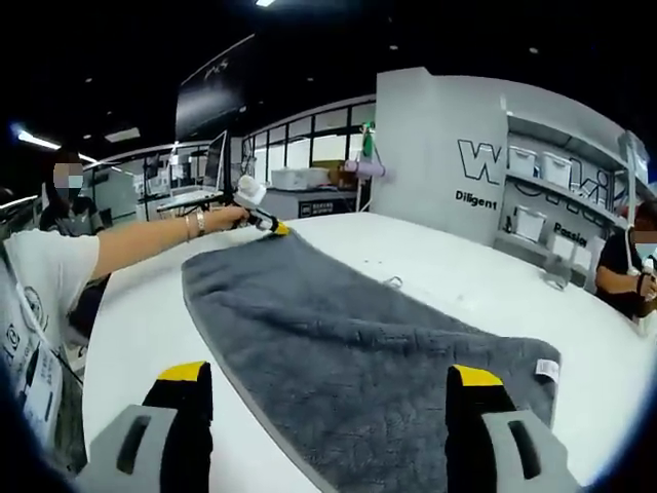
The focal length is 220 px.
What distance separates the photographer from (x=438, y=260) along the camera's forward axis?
551 millimetres

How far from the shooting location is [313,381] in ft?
0.62

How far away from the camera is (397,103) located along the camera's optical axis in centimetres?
208.8

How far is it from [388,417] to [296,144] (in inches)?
211.50

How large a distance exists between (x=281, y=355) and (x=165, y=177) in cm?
746.1

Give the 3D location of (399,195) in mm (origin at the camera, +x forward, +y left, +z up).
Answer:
(2532, -882, 871)

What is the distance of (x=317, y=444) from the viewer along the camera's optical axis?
5.01 inches

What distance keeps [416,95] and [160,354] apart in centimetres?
308.4

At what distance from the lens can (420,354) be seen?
220 mm

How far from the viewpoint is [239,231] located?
70.1 centimetres

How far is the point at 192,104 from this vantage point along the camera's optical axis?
24.57 inches

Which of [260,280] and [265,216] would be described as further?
[265,216]

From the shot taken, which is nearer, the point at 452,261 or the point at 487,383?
the point at 487,383

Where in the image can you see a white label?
[546,370]

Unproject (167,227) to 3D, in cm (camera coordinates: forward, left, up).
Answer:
(37.0, 35.2, 8.1)

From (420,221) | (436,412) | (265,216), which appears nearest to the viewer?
(436,412)

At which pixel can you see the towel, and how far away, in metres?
(339,329), 0.257 metres

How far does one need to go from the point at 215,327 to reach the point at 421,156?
8.895 ft

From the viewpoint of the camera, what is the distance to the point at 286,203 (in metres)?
2.32
